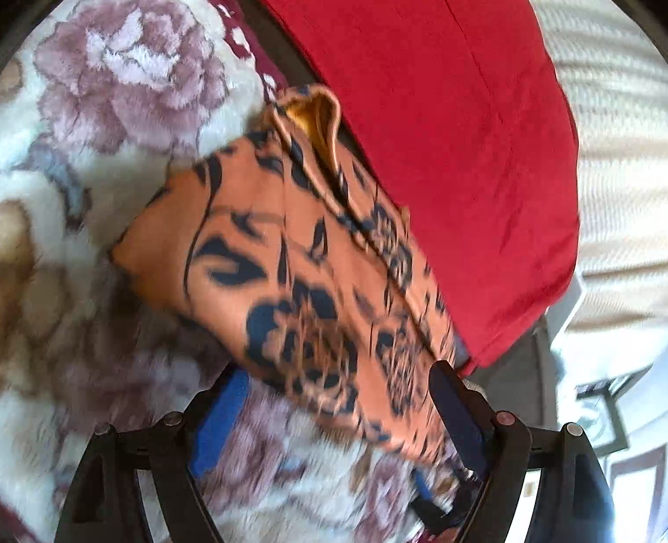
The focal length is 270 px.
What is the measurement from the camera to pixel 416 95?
273 mm

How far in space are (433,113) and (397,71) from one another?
0.075m

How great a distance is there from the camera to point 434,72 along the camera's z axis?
258mm

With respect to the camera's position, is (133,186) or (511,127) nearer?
(133,186)

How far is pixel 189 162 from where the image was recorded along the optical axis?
0.125m

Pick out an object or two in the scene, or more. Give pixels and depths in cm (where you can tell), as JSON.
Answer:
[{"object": "plush flowered blanket", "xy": [96, 121]}, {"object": "red cushion", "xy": [447, 144], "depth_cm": 31.9}, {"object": "folded orange cloth", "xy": [294, 271]}]

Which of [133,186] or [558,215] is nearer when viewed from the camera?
[133,186]

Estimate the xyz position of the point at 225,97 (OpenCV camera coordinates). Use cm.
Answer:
(-7.4, -12.1, 14.5)

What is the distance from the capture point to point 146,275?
0.067 metres

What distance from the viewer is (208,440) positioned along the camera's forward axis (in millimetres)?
58

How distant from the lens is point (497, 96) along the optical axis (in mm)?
286

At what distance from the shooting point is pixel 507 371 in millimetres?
801

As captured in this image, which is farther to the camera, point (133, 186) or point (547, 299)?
point (547, 299)

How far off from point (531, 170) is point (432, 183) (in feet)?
0.743

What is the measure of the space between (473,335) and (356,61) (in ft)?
1.853

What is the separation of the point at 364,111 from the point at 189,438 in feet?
1.083

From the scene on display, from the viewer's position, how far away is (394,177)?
1.088 ft

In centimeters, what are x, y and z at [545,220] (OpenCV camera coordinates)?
(43.4, -11.3, 41.8)
